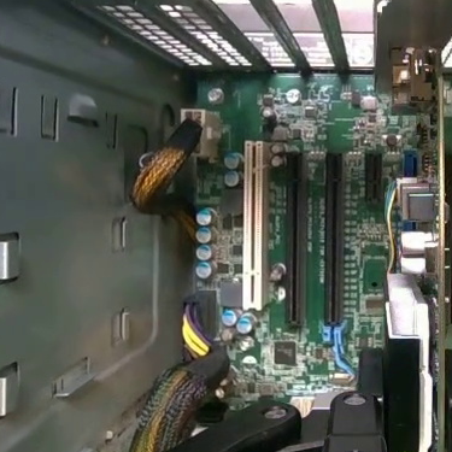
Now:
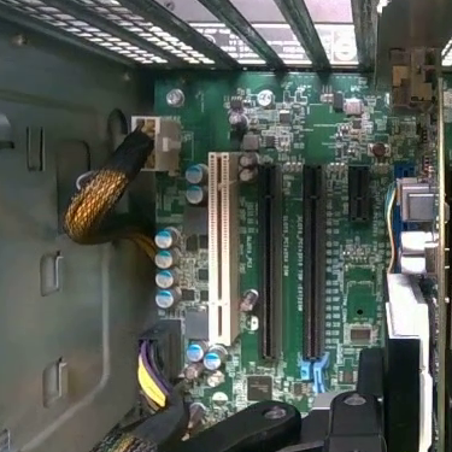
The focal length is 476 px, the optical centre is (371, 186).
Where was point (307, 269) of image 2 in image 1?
[329, 244]
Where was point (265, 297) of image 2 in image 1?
[292, 268]
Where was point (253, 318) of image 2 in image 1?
[280, 289]
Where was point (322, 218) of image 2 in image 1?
[342, 200]
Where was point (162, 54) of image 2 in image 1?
[209, 56]
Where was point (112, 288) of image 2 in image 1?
[161, 257]
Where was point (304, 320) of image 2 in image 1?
[325, 289]
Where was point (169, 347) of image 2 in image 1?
[207, 312]
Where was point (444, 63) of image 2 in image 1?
[446, 64]
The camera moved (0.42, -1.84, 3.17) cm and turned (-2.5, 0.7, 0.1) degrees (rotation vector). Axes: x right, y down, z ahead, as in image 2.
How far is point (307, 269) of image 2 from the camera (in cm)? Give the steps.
Match in image 1: (329, 244)
Lens distortion: small
Without the rotation = (329, 244) rotated by (2.5, -0.7, -0.1) degrees = (323, 223)
Shift in y = 223 - 269 = -46 px
Pixels from centre = 223 - 186 = 37 px
Depth = (focal length · move down - pixels from centre · move ahead) / shift = (476 · (-1.84) - 37 · 3.17) / (-46) = (-875.84 - 117.29) / (-46) = -993.13 / (-46) = 21.6 cm
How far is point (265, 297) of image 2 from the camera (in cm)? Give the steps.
Match in image 1: (292, 268)
Lens distortion: small
Without the rotation = (292, 268) rotated by (2.5, -0.7, -0.1) degrees = (287, 247)
Shift in y = 247 - 297 = -50 px
Pixels from centre = 247 - 186 = 61 px
Depth = (focal length · move down - pixels from centre · move ahead) / shift = (476 · (-1.84) - 61 · 3.17) / (-50) = (-875.84 - 193.37) / (-50) = -1069.21 / (-50) = 21.4 cm
